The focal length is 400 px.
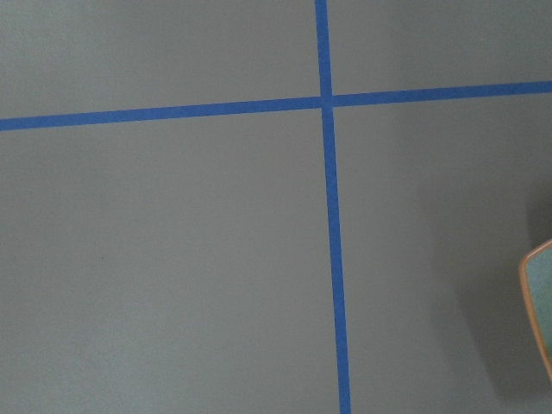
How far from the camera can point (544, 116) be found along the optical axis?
0.347 m

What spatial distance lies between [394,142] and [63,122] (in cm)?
29.0

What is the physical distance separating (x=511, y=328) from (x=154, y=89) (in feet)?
1.248

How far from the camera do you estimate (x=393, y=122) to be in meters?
0.348

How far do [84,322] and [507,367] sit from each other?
0.385m

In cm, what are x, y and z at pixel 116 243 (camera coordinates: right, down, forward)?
(-14.3, 3.1, 35.7)

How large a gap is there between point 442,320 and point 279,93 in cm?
24.8

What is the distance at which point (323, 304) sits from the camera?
1.178 ft

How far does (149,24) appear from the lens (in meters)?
0.345

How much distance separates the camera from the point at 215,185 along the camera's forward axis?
35.3cm

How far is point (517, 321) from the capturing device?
0.358 meters

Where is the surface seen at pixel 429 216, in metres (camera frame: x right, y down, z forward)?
(0.135, 0.006, 0.353)

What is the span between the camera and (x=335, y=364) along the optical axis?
1.190 ft

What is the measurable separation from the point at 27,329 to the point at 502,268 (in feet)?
1.415

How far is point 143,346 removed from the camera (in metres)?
0.363

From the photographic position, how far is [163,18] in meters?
0.344

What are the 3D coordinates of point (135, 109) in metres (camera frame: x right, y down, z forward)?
(-0.122, -0.086, 0.349)

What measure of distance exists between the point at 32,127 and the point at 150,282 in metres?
0.172
